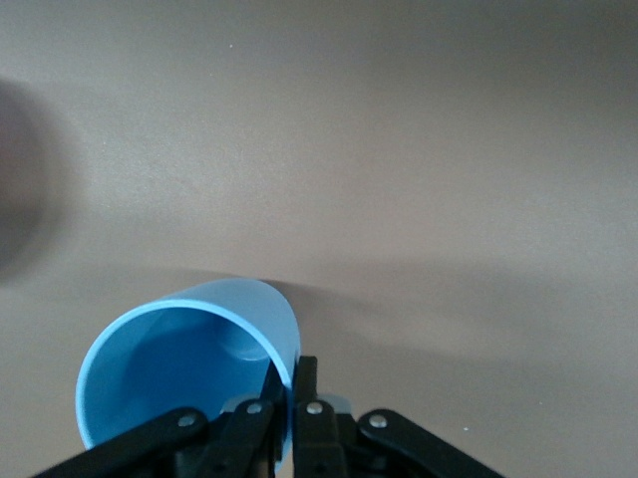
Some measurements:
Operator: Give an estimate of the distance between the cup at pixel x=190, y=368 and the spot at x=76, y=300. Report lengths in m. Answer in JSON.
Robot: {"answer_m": 0.099}
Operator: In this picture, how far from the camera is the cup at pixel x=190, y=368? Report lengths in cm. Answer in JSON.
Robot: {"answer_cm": 20.6}
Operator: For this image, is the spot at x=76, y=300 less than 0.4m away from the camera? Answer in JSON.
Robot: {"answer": true}
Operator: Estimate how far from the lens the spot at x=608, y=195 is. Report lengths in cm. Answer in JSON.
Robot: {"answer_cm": 23.3}
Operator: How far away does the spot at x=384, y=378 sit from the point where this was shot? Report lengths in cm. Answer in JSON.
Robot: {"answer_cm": 24.2}
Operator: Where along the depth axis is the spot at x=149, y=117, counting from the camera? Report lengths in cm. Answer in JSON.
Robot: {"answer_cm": 23.6}
